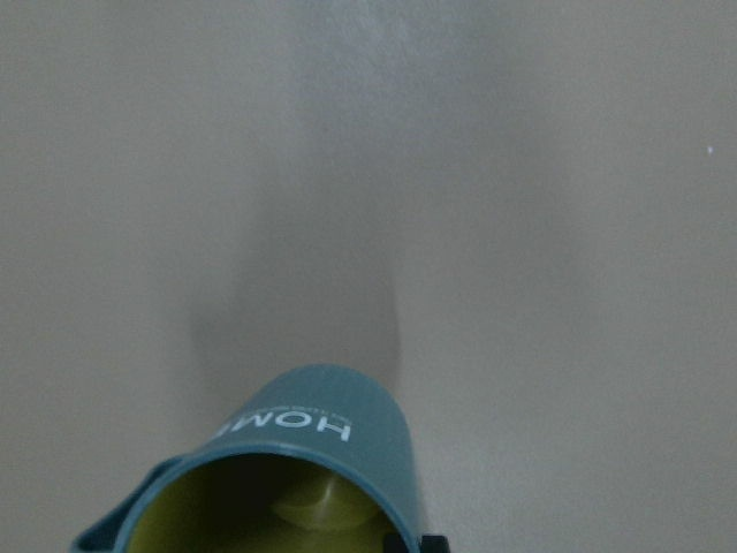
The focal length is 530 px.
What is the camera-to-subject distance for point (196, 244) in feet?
0.934

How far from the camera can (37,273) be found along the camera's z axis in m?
0.291

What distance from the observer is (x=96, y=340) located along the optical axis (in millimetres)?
289

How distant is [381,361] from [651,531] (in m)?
0.163

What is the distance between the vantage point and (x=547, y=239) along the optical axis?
273 mm

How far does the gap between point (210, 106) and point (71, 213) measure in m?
0.095

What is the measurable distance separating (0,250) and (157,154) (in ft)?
0.338

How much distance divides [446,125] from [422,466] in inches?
7.01

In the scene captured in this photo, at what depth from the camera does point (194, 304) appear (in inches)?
11.25

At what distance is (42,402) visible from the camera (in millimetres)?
293

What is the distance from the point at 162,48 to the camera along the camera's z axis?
0.928 feet

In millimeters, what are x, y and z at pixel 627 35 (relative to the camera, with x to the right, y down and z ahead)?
(129, -120, 267)

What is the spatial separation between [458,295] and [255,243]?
111mm

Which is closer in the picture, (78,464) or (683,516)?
(683,516)

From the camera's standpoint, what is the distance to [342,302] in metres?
0.280

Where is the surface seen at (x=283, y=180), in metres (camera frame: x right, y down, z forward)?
(-0.045, -0.050, 0.281)

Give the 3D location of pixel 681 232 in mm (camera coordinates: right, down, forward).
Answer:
(157, -21, 268)

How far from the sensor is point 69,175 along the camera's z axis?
28.8 centimetres

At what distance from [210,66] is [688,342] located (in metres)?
0.285
